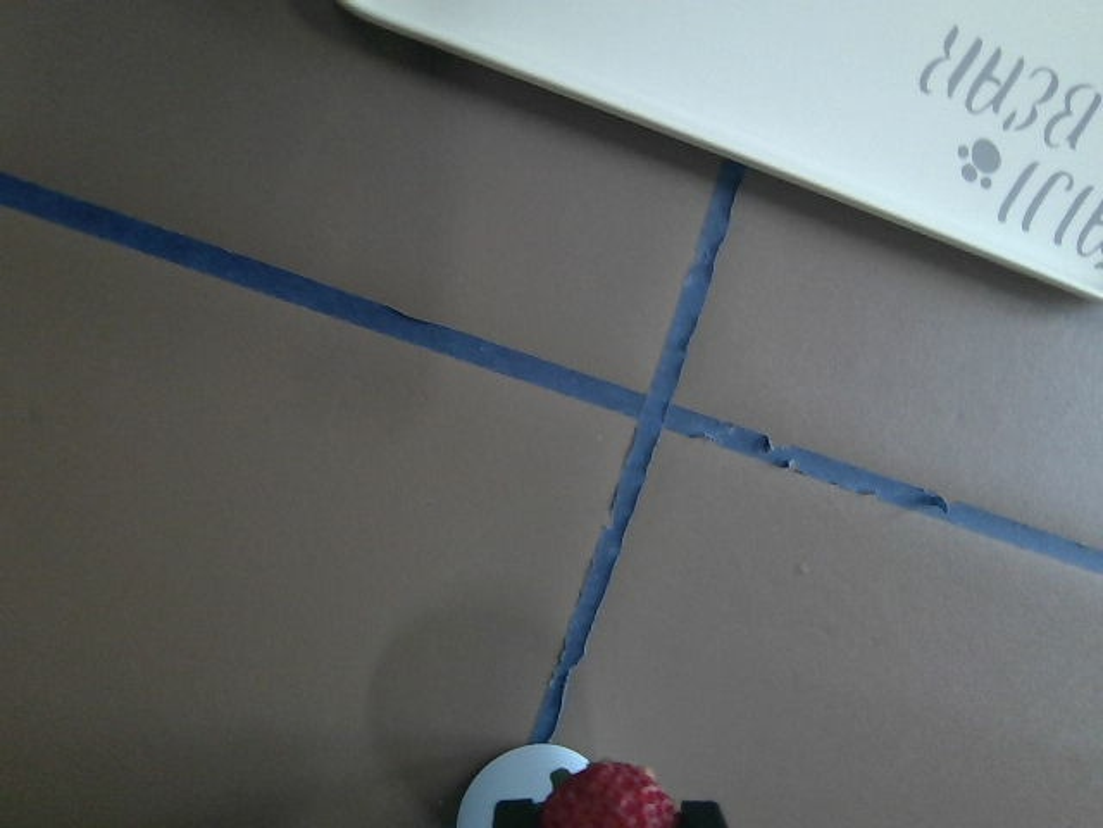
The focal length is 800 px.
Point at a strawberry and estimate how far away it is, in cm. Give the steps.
Pixel: (610, 794)
Edges: (552, 795), (666, 795)
Size in pixels = 666 - 552 = 114 px
True size: about 2.2 cm
Distance from the camera = focal length * true size / size in pixels = 800 * 2.2 / 114 = 15.4 cm
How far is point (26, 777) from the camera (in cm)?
26.6
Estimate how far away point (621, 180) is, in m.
0.291
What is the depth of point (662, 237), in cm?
29.5
